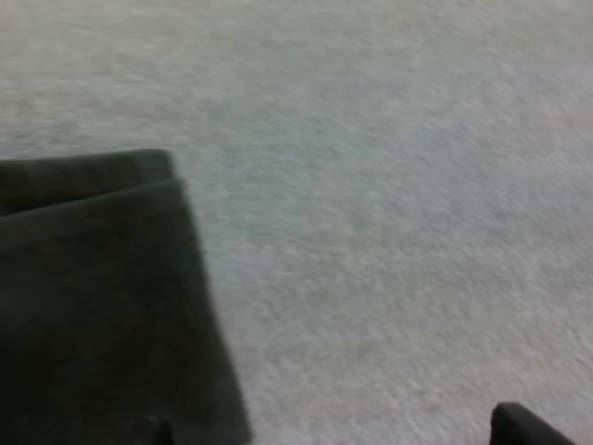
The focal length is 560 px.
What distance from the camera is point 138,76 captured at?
26.7cm

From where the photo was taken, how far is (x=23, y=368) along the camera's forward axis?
0.222m

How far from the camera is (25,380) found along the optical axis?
222 mm

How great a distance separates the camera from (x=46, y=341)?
0.223 m

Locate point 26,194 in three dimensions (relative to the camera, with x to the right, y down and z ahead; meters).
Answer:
(-0.116, -0.016, 0.236)

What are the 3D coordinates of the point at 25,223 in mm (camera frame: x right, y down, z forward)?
(-114, -3, 231)

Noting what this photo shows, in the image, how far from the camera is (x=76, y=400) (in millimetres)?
198

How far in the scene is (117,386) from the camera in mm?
198

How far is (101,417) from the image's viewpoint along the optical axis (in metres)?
0.194

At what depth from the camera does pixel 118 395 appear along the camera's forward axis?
0.198 metres

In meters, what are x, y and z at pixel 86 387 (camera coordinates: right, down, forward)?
(-0.076, 0.054, 0.198)

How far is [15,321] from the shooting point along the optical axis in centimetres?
22.4
